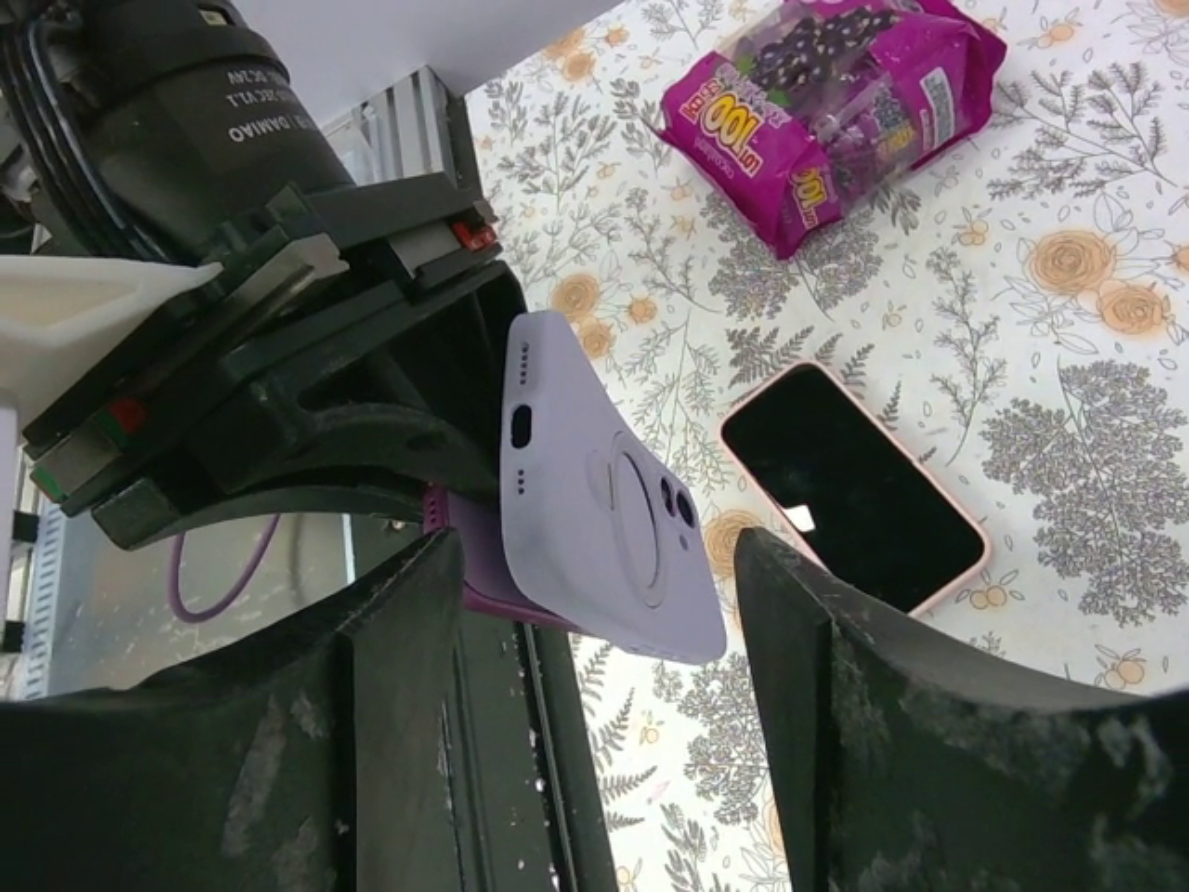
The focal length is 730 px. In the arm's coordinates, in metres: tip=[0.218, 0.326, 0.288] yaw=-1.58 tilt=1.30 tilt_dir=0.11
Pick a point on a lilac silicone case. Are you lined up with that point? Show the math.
Lilac silicone case: at (597, 549)
Where the gripper would land, going straight down: (802, 678)
Gap right in the image ≈ -0.012 m
Gap up in the image ≈ 0.010 m
Image right, in the arm's axes = (cos(yaw), sin(yaw)) = (cos(-1.58), sin(-1.58)) = (-0.009, -1.000)
Image up, in the arm's axes = (-sin(yaw), cos(yaw)) = (1.000, -0.009)
Move = gap right * image right + gap up * image up = -0.012 * (-0.009, -1.000) + 0.010 * (1.000, -0.009) = (0.010, 0.012) m
New position = tip + move = (0.218, 0.326) + (0.010, 0.012) = (0.228, 0.338) m
Length of the move = sqrt(0.010^2 + 0.012^2) = 0.016 m
Lined up (within 0.02 m)? 0.016 < 0.02, so yes
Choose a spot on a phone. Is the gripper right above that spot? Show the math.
Phone: at (877, 521)
Where the gripper would land, going straight down: (802, 678)
Gap right in the image ≈ 0.049 m
Gap up in the image ≈ 0.075 m
Image right, in the arm's axes = (cos(yaw), sin(yaw)) = (cos(-1.58), sin(-1.58)) = (-0.009, -1.000)
Image up, in the arm's axes = (-sin(yaw), cos(yaw)) = (1.000, -0.009)
Move = gap right * image right + gap up * image up = 0.049 * (-0.009, -1.000) + 0.075 * (1.000, -0.009) = (0.075, -0.050) m
New position = tip + move = (0.218, 0.326) + (0.075, -0.050) = (0.293, 0.276) m
Length of the move = sqrt(0.075^2 + (-0.050)^2) = 0.090 m
Lined up (within 0.02 m)? 0.090 >= 0.02, so no
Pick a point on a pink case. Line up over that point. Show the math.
Pink case: at (931, 603)
Where the gripper would land, going straight down: (802, 678)
Gap right in the image ≈ 0.069 m
Gap up in the image ≈ 0.032 m
Image right, in the arm's axes = (cos(yaw), sin(yaw)) = (cos(-1.58), sin(-1.58)) = (-0.009, -1.000)
Image up, in the arm's axes = (-sin(yaw), cos(yaw)) = (1.000, -0.009)
Move = gap right * image right + gap up * image up = 0.069 * (-0.009, -1.000) + 0.032 * (1.000, -0.009) = (0.031, -0.069) m
New position = tip + move = (0.218, 0.326) + (0.031, -0.069) = (0.249, 0.257) m
Length of the move = sqrt(0.031^2 + (-0.069)^2) = 0.076 m
Lined up before moving (within 0.02 m)? 0.076 >= 0.02, so no
